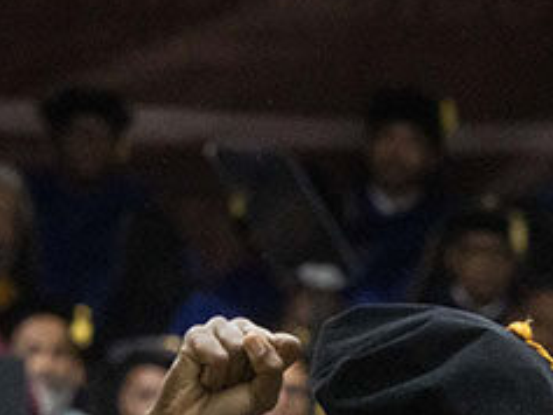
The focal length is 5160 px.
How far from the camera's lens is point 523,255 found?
1728 cm

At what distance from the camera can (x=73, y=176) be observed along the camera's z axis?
1831 centimetres

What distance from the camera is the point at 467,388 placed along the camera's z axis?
467 cm

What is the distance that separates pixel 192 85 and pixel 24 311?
3.27 m

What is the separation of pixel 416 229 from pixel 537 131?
1.57m

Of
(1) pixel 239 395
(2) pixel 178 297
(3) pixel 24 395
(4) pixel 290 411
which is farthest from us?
(2) pixel 178 297

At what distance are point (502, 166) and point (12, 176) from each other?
9.71 feet

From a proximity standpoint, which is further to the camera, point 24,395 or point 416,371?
point 24,395

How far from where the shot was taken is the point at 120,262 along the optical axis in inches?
699

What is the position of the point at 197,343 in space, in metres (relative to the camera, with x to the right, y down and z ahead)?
(-0.07, 0.12, 4.63)

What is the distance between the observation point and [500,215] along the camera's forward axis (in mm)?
17292

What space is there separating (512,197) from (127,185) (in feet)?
5.20

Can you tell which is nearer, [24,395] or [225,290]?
[24,395]

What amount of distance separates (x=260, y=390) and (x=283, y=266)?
8756mm

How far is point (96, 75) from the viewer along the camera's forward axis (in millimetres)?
19307

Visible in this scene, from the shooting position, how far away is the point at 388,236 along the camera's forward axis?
58.9 feet

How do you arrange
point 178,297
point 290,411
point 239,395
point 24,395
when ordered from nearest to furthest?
point 239,395
point 24,395
point 290,411
point 178,297

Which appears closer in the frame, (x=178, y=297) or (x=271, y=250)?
(x=271, y=250)

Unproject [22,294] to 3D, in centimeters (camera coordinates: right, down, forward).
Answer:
(-82, 28, 1660)

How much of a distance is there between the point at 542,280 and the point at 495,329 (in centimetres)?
1227

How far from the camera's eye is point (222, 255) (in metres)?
19.8

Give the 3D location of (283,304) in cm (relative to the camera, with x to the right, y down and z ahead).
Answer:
(2, 33, 1748)

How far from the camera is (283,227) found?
43.8 feet
